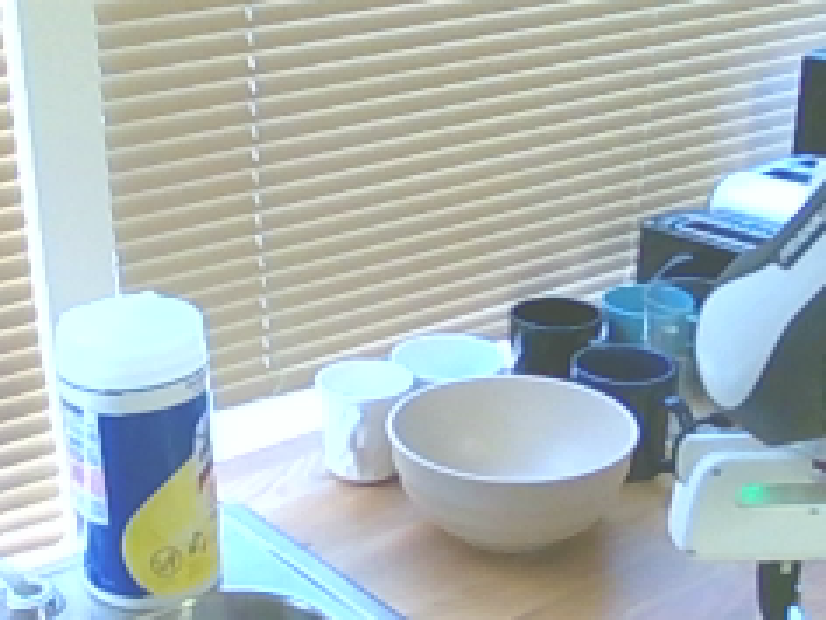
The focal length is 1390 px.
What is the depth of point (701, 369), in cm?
72.0
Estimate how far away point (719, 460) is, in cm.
83.1
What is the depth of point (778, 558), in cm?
85.6
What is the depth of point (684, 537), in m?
0.852
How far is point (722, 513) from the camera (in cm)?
84.4
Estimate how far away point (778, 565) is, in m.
0.863
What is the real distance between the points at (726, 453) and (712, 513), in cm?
3.9
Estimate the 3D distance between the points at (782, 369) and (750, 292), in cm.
4.2
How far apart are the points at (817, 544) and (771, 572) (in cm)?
3.3
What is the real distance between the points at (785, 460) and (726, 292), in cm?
17.4
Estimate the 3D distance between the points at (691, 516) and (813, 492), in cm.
7.3
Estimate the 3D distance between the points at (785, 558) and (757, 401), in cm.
21.3
